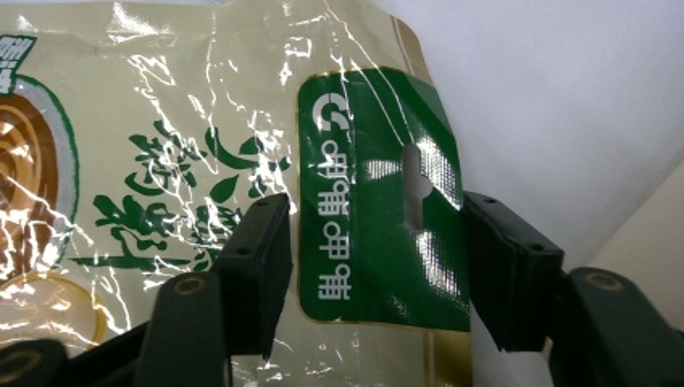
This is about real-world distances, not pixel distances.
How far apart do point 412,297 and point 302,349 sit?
0.036 meters

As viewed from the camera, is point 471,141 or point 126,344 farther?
point 471,141

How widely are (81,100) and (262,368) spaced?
0.311 feet

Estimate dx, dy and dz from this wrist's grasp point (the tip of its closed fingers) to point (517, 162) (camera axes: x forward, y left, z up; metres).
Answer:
(0.004, -0.050, 0.017)

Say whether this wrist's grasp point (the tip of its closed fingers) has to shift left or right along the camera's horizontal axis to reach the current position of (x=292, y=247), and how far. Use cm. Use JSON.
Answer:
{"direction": "left", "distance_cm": 2.1}

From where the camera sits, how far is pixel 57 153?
3.96 inches

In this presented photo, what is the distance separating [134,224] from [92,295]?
2.2cm

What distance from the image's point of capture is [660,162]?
0.117 meters

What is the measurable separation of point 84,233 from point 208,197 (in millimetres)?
34

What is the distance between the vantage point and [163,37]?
11.5 cm

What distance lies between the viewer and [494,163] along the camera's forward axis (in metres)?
0.116

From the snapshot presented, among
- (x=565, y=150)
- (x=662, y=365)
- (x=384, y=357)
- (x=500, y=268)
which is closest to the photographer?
(x=662, y=365)

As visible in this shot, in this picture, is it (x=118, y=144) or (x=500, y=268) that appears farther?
(x=118, y=144)

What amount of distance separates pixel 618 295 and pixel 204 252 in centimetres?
9.6

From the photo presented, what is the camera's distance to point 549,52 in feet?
0.399

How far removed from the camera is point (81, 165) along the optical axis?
0.101 metres

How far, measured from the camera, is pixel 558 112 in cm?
11.9

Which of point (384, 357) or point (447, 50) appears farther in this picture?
point (447, 50)

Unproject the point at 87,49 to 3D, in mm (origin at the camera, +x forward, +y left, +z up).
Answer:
(111, 81, 46)

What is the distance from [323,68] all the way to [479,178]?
6.2 cm

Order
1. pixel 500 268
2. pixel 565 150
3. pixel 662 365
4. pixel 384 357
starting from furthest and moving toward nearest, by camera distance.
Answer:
pixel 565 150 → pixel 384 357 → pixel 500 268 → pixel 662 365

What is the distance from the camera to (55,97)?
104 millimetres

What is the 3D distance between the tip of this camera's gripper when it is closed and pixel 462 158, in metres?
0.036

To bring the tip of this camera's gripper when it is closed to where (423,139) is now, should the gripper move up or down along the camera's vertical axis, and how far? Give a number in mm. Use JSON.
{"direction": "up", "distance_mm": 21}

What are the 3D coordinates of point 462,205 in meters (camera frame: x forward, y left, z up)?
(0.081, -0.028, -0.003)

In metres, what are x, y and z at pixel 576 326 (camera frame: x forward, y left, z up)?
(0.059, -0.040, -0.022)

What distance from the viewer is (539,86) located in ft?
0.394
